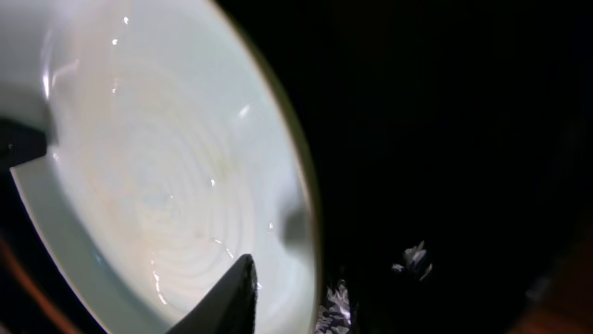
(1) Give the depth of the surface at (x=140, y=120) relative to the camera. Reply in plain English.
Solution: Maybe 12.7 centimetres.
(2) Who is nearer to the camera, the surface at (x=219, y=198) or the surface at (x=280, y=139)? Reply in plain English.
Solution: The surface at (x=280, y=139), I think.
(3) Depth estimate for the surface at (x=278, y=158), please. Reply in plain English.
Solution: The depth is 9.8 centimetres.
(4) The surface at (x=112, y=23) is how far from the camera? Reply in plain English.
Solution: I'd say 11.9 centimetres.
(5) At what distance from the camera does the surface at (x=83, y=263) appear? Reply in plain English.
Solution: Maybe 18.1 centimetres.
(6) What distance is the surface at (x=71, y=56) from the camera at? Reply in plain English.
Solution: Roughly 13.9 centimetres from the viewpoint.
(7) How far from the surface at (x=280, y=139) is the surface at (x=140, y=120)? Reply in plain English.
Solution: That's roughly 7.0 centimetres.
